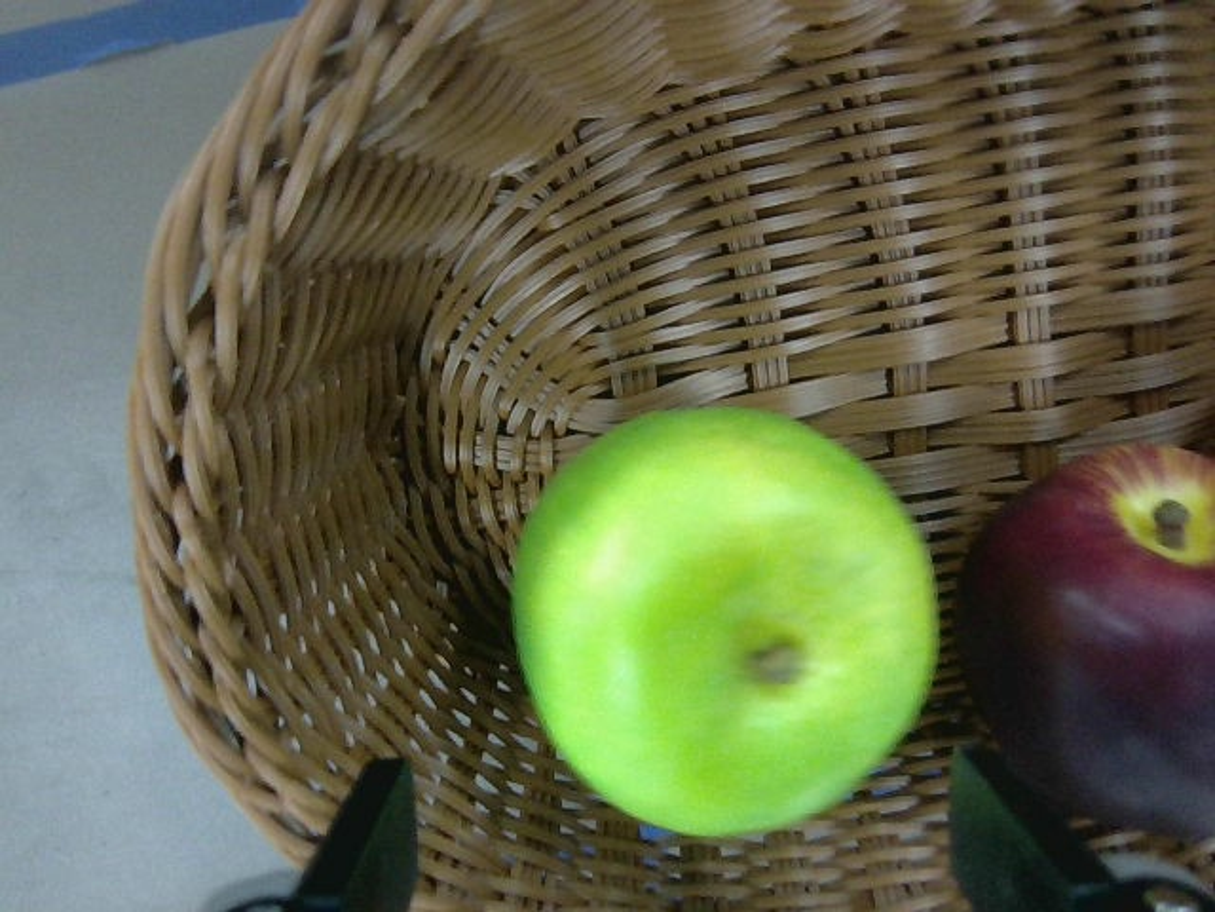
the apple seen at x=748, y=635 est. width: 0.083 m.
measured depth of the apple seen at x=748, y=635: 0.161 m.
